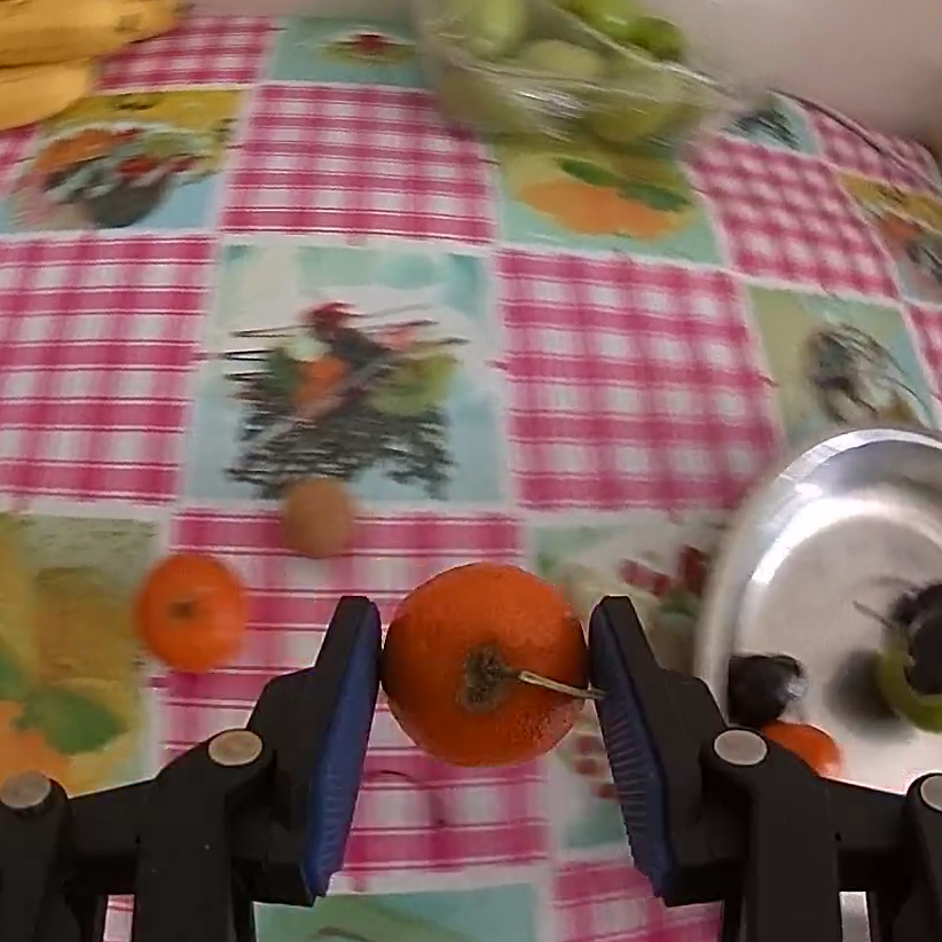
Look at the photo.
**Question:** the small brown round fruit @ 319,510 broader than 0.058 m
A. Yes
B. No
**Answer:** B

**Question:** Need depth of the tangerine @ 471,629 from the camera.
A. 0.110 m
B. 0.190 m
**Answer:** A

